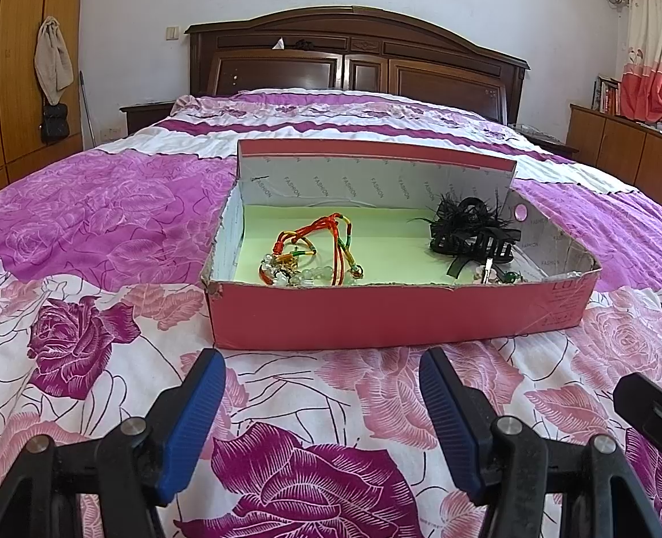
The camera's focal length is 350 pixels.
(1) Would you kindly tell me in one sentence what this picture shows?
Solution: An open red cardboard box holding colourful cords and a black frilly accessory sits on a bed with a floral cover, in front of black and blue gripper fingers.
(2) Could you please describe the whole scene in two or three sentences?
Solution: A bedroom is seen from behind black gripper fingers with blue inner pads, with a bed covered in purple, pink and white floral fabric. An open red box on the bed has a pale green lining and holds red, yellow and green cords along with a black frilly item. Behind it are a dark wooden headboard, a pale wall and wooden furniture on both sides.
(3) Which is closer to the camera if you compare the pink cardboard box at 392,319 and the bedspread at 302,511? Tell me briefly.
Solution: The bedspread is nearer.
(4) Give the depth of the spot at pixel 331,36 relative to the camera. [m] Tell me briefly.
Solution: Estimated at 1.675 m.
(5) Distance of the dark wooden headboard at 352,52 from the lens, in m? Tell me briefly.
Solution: 1.726 m, roughly.
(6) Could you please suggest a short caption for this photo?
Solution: Open box of accessories on a floral bed
